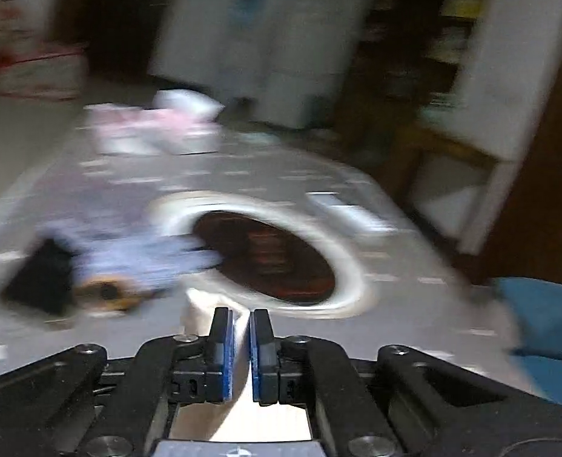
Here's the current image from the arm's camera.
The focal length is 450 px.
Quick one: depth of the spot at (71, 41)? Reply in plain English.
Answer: Looking through the camera, the spot at (71, 41) is about 382.1 cm away.
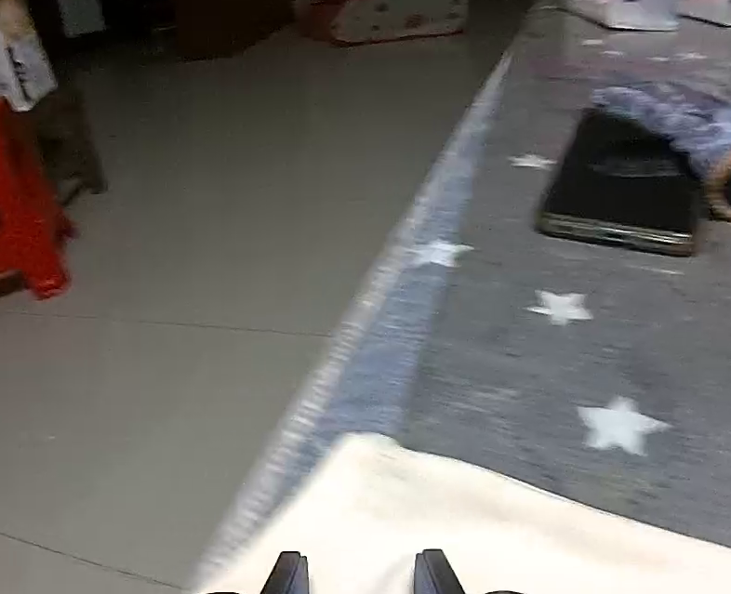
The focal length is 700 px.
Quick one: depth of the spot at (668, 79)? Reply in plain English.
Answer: Looking through the camera, the spot at (668, 79) is about 50.8 cm away.
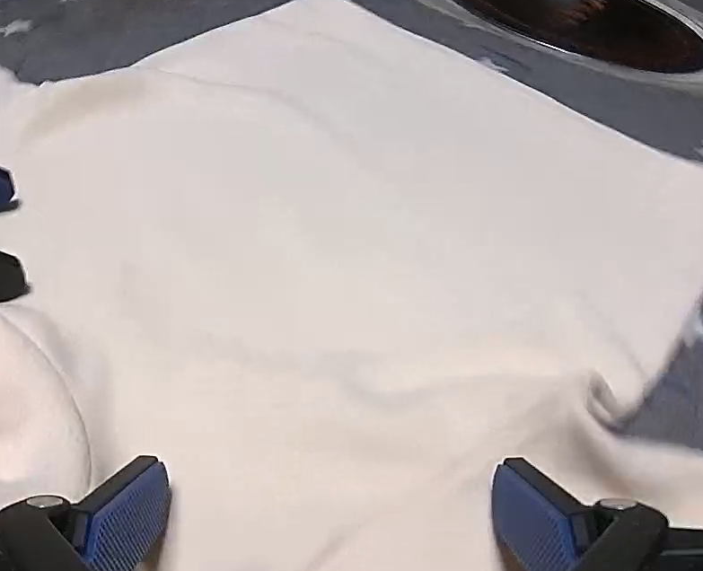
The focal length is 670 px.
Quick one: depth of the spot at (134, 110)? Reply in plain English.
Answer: Looking through the camera, the spot at (134, 110) is about 28.7 cm away.
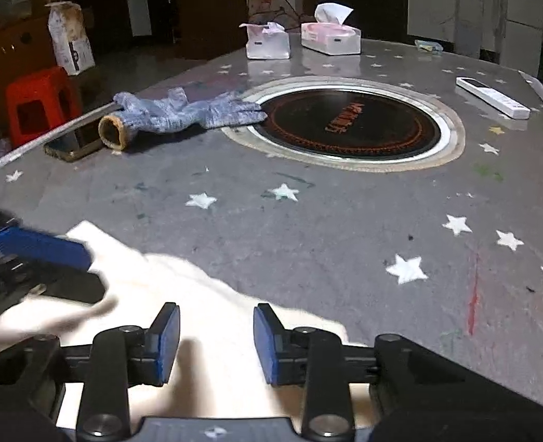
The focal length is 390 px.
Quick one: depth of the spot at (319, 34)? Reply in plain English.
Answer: Looking through the camera, the spot at (319, 34) is about 74.0 cm away.
